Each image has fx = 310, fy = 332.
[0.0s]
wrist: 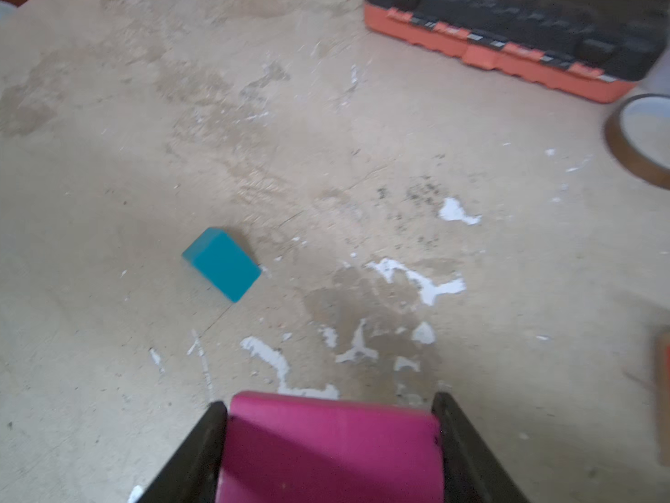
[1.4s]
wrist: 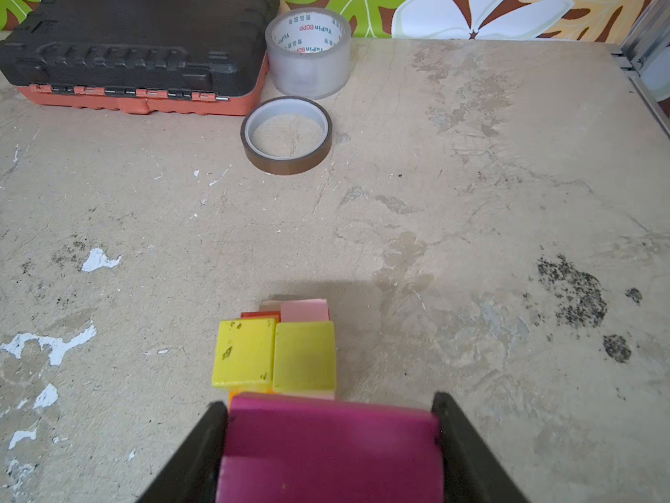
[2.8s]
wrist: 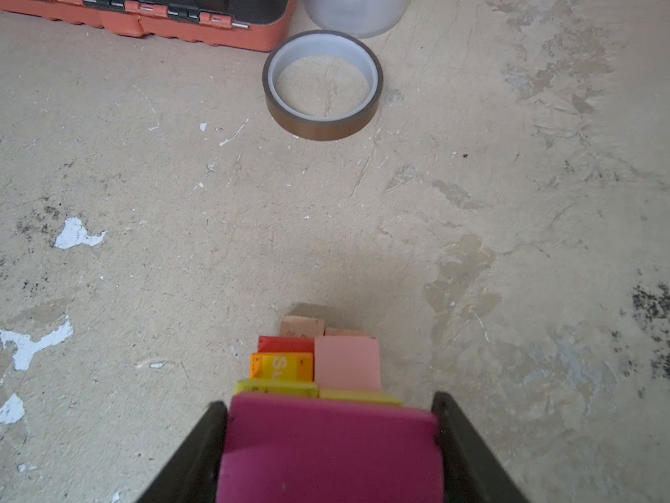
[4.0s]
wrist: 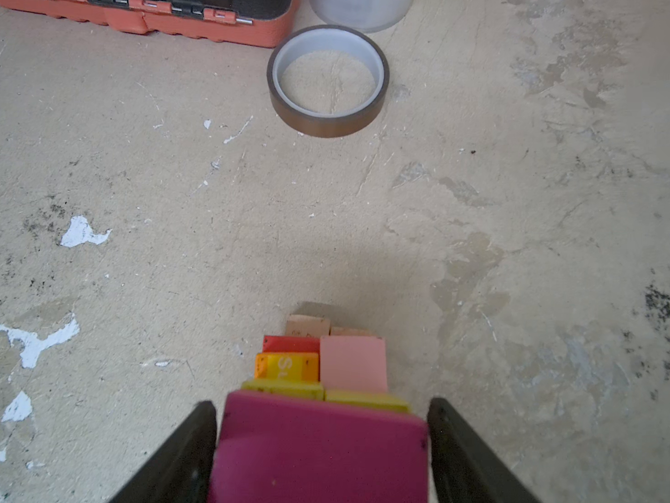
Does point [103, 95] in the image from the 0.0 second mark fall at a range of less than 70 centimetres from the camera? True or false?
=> true
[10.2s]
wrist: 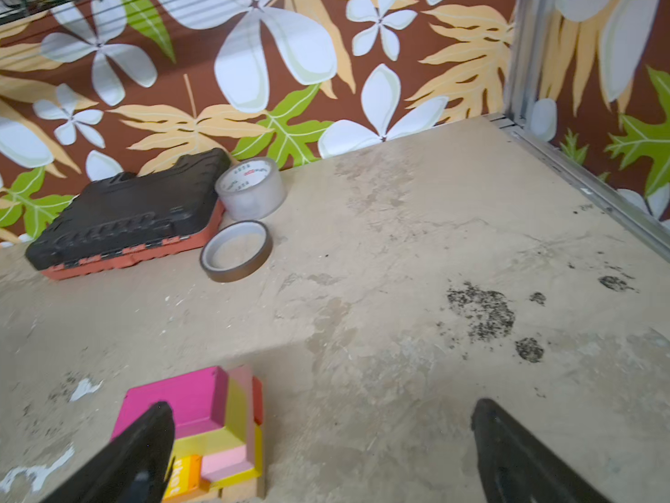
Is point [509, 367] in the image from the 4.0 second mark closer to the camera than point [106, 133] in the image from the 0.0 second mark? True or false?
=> true
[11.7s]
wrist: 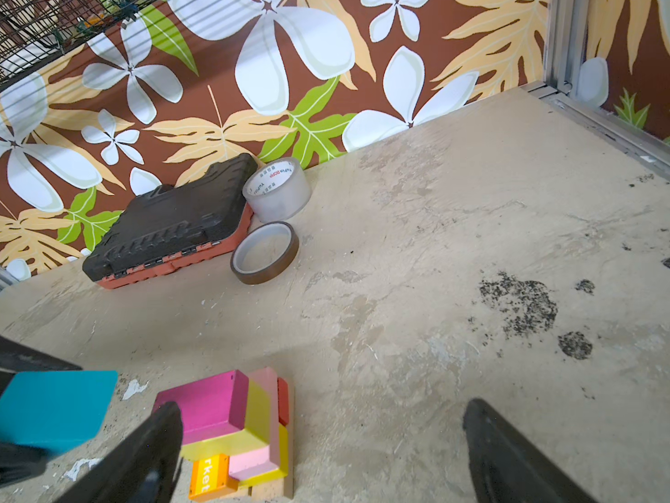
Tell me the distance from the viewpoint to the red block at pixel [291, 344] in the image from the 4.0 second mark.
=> 14.9 centimetres
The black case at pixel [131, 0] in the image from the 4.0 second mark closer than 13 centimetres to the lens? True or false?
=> false
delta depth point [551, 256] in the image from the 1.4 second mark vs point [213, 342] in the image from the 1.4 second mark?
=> 4.2 centimetres
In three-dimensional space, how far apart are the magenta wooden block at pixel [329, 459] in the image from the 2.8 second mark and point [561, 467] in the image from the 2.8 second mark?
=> 16.5 centimetres
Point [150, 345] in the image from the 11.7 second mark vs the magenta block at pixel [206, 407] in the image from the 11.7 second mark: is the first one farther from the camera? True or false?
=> true
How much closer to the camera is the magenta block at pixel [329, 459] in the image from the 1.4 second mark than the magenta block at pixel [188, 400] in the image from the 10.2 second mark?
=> 8.4 centimetres
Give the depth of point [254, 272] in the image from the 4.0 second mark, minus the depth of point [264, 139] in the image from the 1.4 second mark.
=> -12.2 centimetres
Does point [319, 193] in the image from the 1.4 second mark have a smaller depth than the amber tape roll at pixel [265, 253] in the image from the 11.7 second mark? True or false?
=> true
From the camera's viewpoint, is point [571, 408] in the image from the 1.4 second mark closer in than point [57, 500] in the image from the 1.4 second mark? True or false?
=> false
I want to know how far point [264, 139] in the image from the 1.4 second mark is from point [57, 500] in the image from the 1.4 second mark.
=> 29.8 centimetres
